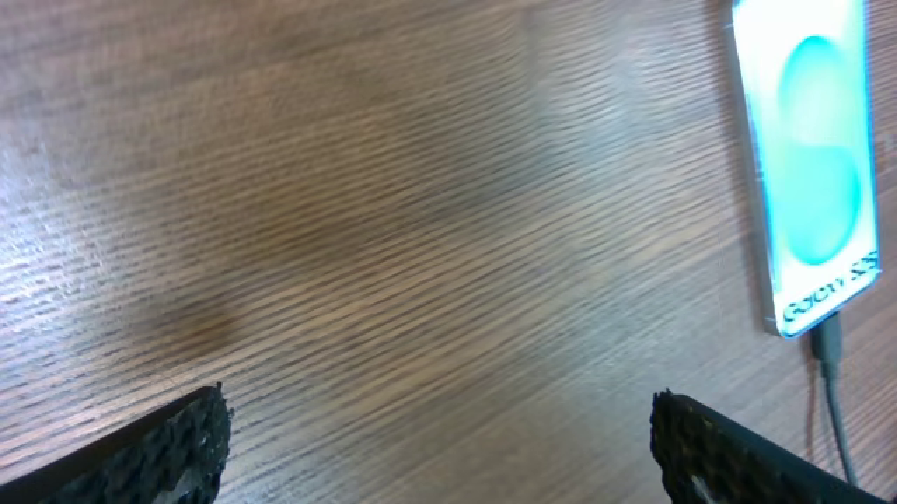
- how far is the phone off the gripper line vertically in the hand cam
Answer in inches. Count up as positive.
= 3
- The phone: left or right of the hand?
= right
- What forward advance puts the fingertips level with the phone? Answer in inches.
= 5
